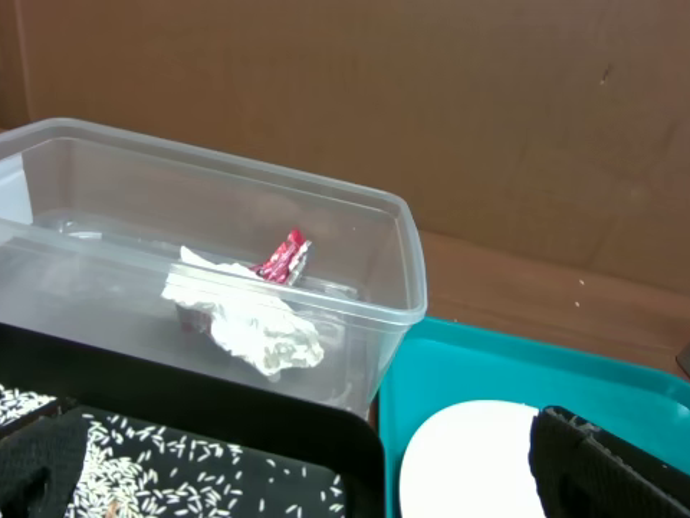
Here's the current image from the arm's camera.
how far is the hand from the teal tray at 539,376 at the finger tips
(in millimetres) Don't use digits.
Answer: three hundred seventy millimetres
